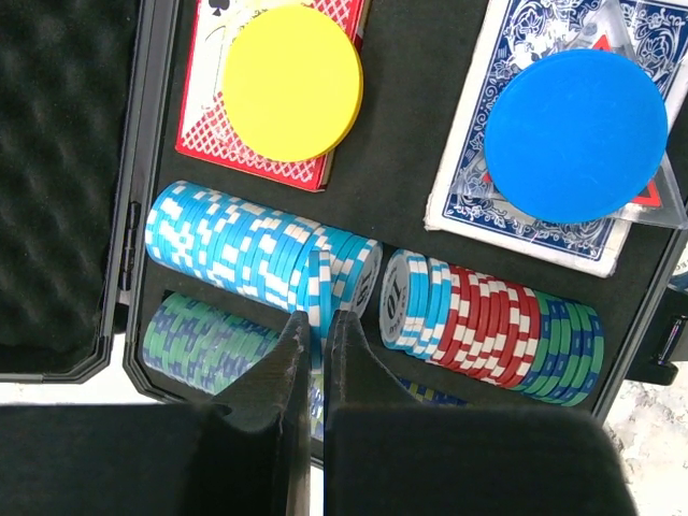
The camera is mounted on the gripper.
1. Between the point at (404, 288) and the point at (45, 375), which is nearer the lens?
the point at (404, 288)
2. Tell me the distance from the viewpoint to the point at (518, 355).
about 6.2 inches
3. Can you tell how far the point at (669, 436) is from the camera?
about 8.4 inches
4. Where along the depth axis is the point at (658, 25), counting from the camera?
about 5.4 inches
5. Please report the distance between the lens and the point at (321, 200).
about 7.3 inches
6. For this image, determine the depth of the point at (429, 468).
about 1.2 inches
